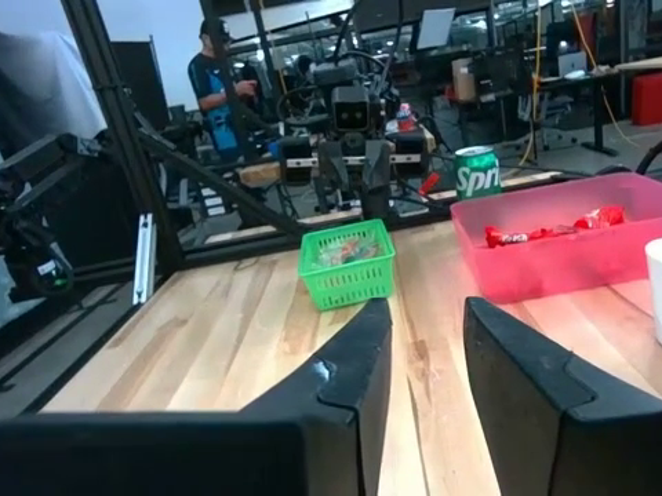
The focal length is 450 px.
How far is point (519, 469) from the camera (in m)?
0.075
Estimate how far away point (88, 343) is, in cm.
55.5
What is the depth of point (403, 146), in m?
0.581
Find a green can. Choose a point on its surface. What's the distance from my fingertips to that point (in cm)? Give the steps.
Where the fingertips would meet: pixel (438, 321), depth ≈ 10.9 cm
Green can: pixel (477, 171), depth ≈ 62.6 cm
Ahead = object depth - fingertip depth = 62.6 - 10.9 = 51.7 cm
Right of the fingertips ≈ 10.5 cm
Down from the fingertips ≈ -12.1 cm
Distance = √(ahead² + right² + down²) = √(51.7² + 10.5² + (-12.1)²) = 54.1 cm
